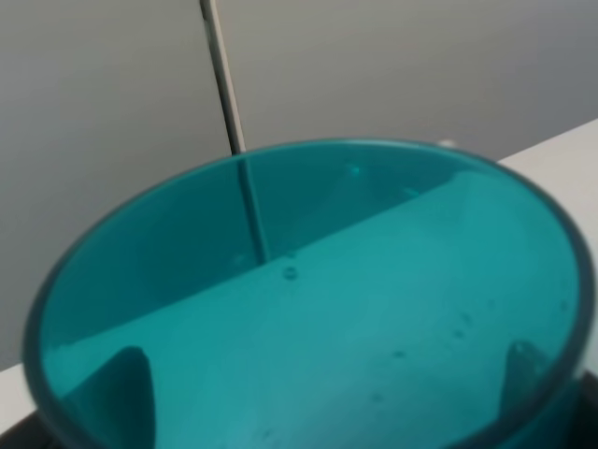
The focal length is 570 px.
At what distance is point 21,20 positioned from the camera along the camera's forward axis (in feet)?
0.953

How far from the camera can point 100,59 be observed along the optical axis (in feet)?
1.044

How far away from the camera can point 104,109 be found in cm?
33.1

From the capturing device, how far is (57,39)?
303 mm

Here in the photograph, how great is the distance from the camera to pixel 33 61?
30.1 centimetres
